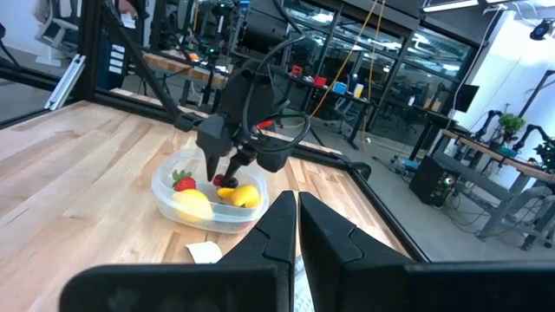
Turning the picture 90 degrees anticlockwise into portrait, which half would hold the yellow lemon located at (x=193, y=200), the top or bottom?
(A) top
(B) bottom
B
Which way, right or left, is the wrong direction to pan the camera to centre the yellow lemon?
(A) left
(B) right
B
